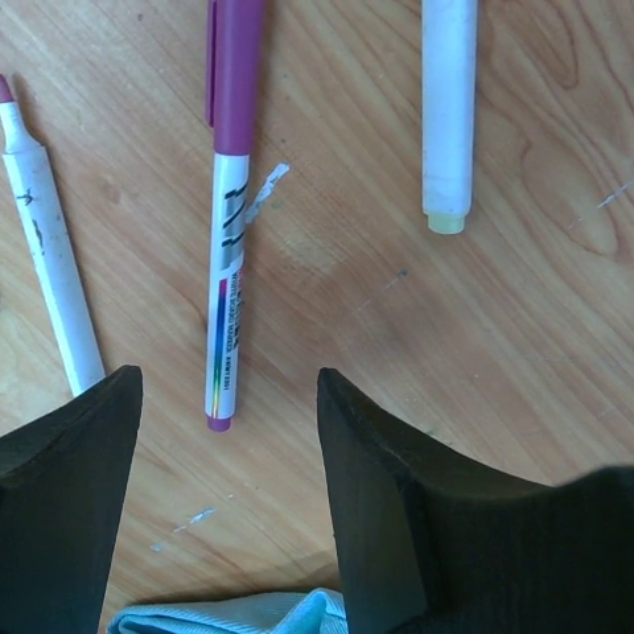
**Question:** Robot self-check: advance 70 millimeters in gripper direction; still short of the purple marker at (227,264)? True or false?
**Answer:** false

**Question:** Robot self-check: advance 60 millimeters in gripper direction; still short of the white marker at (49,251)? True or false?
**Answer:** false

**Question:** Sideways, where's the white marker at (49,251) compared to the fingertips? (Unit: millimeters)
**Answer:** left: 57 millimeters

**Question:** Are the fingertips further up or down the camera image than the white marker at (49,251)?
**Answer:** down

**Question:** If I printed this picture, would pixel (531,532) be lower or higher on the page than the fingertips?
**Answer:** lower

